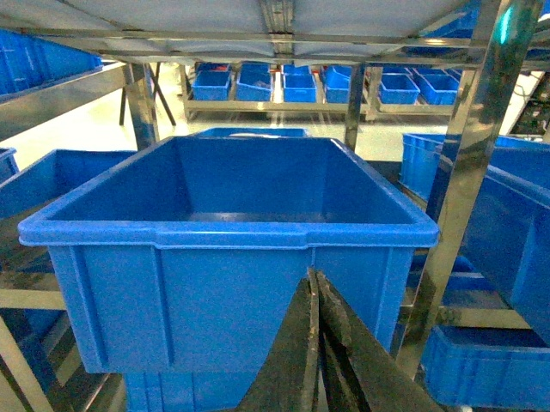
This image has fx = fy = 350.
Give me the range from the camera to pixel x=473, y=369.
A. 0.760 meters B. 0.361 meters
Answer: A
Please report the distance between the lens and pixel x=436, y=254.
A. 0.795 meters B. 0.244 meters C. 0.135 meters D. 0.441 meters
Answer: D
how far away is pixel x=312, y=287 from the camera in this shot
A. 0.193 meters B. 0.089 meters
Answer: B
